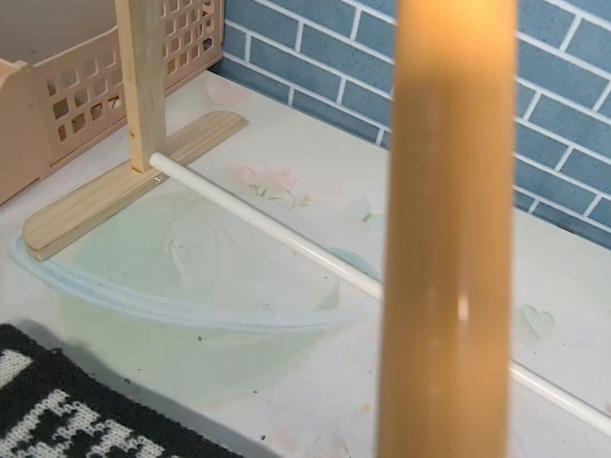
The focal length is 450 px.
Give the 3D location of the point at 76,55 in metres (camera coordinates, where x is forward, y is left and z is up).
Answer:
(0.416, 0.178, 0.133)

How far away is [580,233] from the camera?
0.53 metres

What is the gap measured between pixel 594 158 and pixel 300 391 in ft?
1.32

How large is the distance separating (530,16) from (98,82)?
416 millimetres

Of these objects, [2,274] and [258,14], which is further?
[258,14]

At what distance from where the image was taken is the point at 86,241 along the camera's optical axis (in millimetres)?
403

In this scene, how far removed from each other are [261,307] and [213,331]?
1.56 inches

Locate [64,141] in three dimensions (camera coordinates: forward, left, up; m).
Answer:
(0.442, 0.197, 0.072)

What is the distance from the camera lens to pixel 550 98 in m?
0.45

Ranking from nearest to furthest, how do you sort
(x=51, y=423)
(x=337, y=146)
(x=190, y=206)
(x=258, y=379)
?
(x=51, y=423) → (x=258, y=379) → (x=190, y=206) → (x=337, y=146)

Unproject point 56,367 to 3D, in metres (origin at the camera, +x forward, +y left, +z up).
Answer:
(0.310, 0.139, -0.075)

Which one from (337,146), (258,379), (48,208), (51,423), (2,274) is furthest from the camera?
(337,146)

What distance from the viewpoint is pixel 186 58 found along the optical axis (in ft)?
1.80

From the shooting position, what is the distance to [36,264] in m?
0.38

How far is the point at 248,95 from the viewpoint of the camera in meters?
0.57

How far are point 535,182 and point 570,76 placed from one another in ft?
0.44

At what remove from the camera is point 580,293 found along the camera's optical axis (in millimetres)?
442

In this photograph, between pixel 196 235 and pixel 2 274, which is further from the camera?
pixel 196 235

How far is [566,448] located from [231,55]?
54.9 cm

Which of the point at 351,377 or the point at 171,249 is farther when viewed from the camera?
the point at 171,249

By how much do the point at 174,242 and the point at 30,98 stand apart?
14.1cm

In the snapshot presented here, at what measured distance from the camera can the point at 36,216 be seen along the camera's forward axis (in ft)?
1.30

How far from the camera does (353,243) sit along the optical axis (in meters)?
0.44
